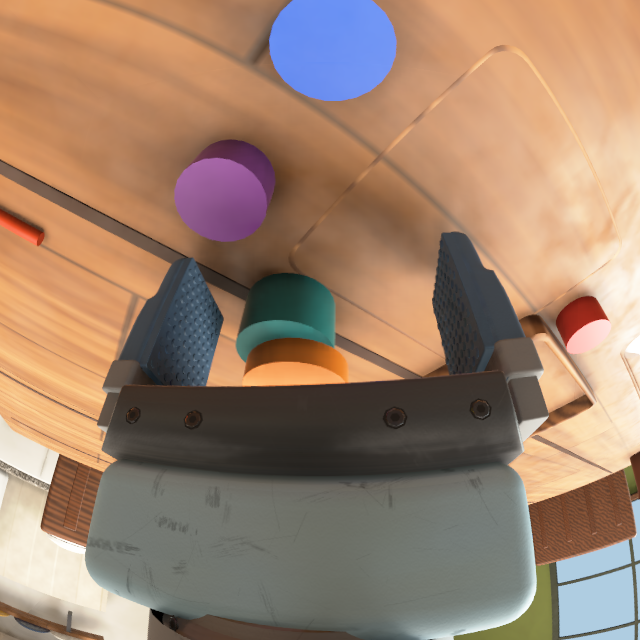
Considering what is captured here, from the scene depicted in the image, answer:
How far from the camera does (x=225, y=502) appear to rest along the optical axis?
0.175 ft

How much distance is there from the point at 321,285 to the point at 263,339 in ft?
0.119

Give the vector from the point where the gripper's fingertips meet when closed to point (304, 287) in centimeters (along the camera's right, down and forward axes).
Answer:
(-0.6, 0.2, 1.1)

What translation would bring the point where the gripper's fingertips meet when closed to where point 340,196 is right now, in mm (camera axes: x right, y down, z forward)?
(8, -29, -15)

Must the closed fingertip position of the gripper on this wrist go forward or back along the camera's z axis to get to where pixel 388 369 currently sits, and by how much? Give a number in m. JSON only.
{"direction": "forward", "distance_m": 0.071}

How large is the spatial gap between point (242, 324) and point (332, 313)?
41 mm

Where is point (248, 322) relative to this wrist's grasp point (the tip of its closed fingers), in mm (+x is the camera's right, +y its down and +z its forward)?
(-29, 17, 3)

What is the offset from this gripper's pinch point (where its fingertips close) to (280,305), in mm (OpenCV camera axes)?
(-15, 11, 2)

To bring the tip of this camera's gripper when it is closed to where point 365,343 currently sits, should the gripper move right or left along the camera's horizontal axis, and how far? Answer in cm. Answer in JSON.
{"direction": "right", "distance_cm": 2.6}

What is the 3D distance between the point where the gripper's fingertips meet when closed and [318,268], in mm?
14

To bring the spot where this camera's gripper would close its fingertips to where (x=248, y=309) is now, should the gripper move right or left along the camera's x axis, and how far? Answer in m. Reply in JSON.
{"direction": "left", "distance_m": 0.030}

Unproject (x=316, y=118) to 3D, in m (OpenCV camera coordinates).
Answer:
(-0.001, -0.066, 0.093)

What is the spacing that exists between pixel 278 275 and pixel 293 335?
0.029m

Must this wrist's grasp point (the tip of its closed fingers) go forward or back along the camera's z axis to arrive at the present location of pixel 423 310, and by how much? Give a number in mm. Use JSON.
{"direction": "forward", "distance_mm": 30}

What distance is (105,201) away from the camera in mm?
115

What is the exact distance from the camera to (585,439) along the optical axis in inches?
13.88

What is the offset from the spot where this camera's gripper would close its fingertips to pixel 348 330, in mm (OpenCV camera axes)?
(16, 22, 44)

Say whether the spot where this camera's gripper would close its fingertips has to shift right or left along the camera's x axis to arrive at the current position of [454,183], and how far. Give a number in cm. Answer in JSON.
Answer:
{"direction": "right", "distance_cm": 5.0}

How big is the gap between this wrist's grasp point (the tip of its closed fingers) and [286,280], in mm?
18

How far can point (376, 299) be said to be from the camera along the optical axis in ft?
0.512
